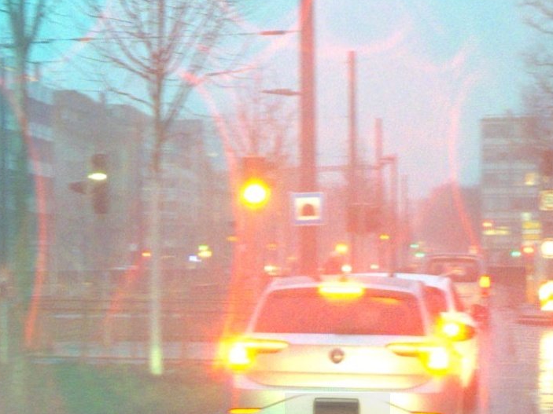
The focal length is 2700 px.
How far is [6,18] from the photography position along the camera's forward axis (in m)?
22.2

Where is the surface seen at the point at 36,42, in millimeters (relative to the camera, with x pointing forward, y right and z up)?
(22788, -2027, 1388)

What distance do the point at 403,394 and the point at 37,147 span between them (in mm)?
5165

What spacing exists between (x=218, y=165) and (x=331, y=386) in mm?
30784

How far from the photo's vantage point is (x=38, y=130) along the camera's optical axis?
22.8 meters

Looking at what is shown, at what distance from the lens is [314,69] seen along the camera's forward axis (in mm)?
49659

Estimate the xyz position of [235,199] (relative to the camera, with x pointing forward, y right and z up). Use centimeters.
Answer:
(4971, -75, 15)

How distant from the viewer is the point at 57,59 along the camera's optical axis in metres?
22.7

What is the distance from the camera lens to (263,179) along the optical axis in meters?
49.7

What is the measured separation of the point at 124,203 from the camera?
159 ft

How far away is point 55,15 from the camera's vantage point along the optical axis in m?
22.7

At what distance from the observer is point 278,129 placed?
49.7 metres

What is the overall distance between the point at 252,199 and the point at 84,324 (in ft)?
36.3

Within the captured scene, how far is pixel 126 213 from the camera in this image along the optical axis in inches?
1928

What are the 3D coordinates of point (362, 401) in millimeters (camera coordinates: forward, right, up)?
(18855, 597, -1352)

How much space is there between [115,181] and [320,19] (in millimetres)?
4864
